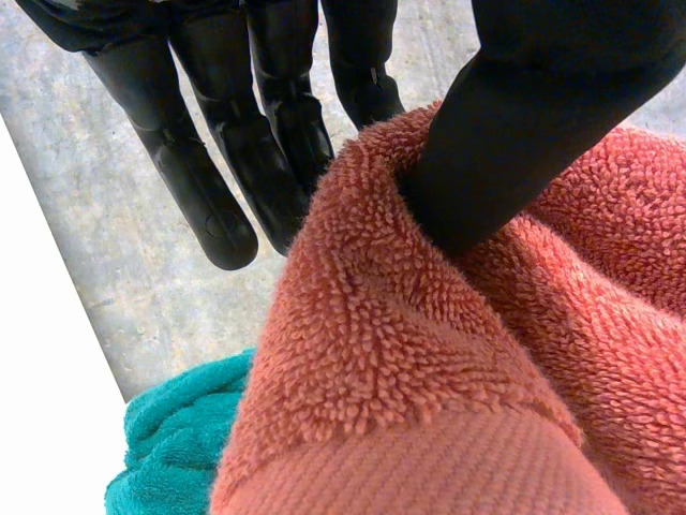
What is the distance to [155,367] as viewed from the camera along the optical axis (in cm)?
60.4

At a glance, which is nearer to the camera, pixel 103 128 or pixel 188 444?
pixel 188 444

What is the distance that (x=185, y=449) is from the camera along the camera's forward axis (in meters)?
0.272

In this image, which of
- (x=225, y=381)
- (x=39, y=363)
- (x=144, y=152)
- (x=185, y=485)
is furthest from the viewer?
(x=144, y=152)

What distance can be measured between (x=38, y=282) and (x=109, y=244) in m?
0.097

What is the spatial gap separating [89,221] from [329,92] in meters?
0.368

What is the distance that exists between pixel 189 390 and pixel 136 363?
1.096 feet

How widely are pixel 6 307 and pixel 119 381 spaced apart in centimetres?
19.4

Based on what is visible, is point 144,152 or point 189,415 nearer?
point 189,415

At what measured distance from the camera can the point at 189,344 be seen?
604 millimetres

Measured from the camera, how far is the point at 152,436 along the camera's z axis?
0.300 m

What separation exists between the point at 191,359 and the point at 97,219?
0.765 ft

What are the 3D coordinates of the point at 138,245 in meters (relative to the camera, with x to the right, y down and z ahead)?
(-0.282, -0.022, 0.575)

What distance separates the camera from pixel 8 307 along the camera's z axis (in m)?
0.451

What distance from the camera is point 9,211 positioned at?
1.653ft

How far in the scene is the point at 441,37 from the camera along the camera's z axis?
0.577m

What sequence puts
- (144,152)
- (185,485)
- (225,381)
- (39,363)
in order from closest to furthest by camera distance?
(185,485), (225,381), (39,363), (144,152)

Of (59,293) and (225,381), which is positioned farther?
(59,293)

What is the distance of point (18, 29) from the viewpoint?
51.9 cm

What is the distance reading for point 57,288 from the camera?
0.534m

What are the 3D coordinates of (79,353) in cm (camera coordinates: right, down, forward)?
(-33.8, 11.8, 53.4)

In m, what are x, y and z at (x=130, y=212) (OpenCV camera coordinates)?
(-0.290, -0.065, 0.567)

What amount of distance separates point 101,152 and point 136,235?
11.6cm
